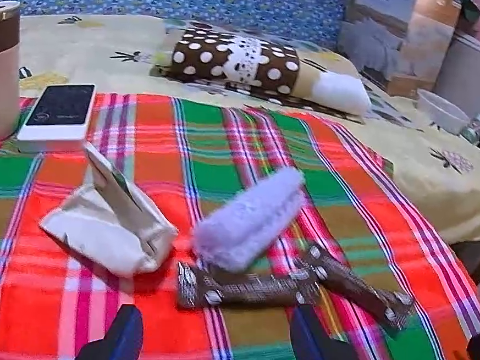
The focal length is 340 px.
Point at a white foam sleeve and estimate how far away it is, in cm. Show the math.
Location: (250, 217)
Endpoints: (235, 195), (271, 245)
Size in the image = √((271 − 235)² + (245 − 195)²) = 62 px
Actual size ≈ 4.1 cm
Depth = focal length × actual size / size in the image = 340 × 4.1 / 62 = 22.5 cm
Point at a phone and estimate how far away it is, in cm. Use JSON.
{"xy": [59, 116], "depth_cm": 31.2}
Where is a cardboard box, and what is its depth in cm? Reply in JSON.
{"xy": [398, 20], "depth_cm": 93.9}
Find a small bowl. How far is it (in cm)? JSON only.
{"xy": [440, 110], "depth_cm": 94.9}
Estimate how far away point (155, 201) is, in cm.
25.0
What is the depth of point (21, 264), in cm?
18.7
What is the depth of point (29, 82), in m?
0.576
